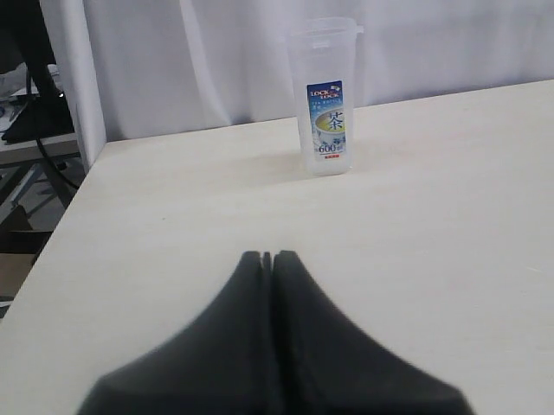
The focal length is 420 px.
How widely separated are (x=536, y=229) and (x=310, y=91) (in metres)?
0.26

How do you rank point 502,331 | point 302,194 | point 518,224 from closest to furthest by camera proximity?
1. point 502,331
2. point 518,224
3. point 302,194

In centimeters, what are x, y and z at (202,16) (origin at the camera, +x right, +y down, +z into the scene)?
(-10.0, -23.4, 58.4)

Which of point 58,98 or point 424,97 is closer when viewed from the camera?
point 424,97

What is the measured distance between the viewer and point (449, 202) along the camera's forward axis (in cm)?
44.6

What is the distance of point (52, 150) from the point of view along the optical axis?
72.7cm

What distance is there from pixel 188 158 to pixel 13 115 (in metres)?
0.45

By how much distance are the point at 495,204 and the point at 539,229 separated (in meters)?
0.05

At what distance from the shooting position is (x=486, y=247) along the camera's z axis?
38.3cm

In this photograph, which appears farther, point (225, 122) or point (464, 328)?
point (225, 122)

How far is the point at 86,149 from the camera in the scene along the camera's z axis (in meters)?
0.63

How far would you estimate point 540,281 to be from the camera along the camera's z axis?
34.4 cm

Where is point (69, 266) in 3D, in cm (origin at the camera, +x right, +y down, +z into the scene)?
(-20.7, 7.9, 43.2)

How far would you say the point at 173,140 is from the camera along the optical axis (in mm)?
660

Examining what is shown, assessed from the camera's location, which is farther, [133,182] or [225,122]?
[225,122]

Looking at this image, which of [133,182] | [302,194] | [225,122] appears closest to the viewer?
[302,194]

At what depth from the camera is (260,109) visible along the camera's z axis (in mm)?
671

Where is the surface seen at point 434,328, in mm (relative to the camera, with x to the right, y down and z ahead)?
(118, 104, 319)

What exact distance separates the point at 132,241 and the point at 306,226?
0.608 ft

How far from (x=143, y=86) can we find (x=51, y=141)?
0.22 meters

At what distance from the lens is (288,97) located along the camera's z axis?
0.66 m

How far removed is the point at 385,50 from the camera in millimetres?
639

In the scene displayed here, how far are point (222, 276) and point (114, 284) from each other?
10.2 centimetres
